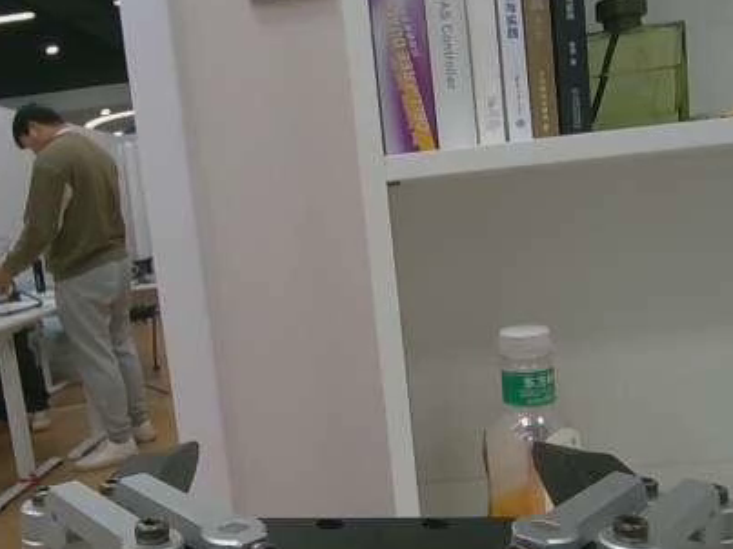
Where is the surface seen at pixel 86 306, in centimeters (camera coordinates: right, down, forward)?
(-117.4, 13.3, 294.0)

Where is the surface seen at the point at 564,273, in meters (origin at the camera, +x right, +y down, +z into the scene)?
(0.207, -0.001, 0.760)

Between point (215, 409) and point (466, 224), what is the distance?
0.342 metres

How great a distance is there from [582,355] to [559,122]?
30.1cm

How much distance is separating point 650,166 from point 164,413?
343.3cm

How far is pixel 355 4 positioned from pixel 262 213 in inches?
12.31

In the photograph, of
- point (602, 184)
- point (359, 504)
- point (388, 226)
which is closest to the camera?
point (388, 226)

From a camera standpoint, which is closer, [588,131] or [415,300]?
[588,131]

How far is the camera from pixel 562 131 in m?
0.563

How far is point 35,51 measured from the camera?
590.2cm

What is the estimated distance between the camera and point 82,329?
9.717ft

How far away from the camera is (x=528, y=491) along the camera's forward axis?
545 millimetres

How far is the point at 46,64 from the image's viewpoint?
19.465 feet

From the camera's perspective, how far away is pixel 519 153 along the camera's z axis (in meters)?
0.514

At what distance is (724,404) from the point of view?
76.8 centimetres

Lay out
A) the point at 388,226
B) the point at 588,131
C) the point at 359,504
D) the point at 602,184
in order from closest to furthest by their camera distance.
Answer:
the point at 388,226
the point at 588,131
the point at 602,184
the point at 359,504

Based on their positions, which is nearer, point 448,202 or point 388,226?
point 388,226

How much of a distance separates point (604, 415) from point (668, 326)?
0.377 ft

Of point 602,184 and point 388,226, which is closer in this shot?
point 388,226

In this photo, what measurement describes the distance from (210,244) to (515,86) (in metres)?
0.378

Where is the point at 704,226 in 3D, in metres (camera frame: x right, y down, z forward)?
(0.346, -0.049, 0.749)

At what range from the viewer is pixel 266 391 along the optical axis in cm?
79.3

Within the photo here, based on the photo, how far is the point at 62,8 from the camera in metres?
5.819
